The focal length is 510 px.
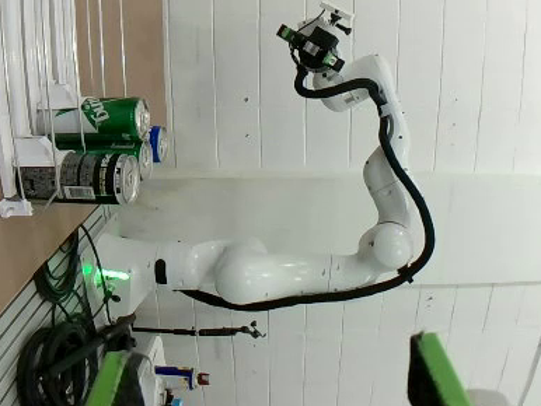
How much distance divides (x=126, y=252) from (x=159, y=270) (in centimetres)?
8.9

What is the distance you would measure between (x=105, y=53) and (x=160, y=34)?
1.083 feet

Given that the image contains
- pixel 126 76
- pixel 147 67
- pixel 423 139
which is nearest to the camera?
pixel 126 76

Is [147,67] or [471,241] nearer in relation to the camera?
[147,67]

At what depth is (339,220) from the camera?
2.263m

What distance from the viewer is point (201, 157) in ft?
7.292

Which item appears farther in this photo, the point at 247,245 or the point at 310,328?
the point at 310,328

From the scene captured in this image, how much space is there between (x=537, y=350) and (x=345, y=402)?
1156 millimetres

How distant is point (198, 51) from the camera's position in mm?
2056

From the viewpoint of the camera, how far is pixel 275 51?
2042 mm

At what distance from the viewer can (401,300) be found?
8.136ft

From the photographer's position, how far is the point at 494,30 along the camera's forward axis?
1989 mm

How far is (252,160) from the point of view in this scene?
2213mm

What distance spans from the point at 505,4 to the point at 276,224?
1.432 metres

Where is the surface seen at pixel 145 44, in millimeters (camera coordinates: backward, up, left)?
(-995, 328, 261)

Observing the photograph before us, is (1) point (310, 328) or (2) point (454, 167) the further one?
(1) point (310, 328)

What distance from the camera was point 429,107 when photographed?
6.987 feet

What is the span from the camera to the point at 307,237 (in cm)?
229.7

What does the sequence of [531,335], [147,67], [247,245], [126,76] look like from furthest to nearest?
[531,335], [247,245], [147,67], [126,76]

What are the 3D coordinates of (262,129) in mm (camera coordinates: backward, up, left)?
(-2162, 315, 34)

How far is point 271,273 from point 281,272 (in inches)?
0.82

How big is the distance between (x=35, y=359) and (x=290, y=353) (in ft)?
6.511

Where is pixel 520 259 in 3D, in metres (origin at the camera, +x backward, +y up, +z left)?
(-2.340, -0.290, -1.259)
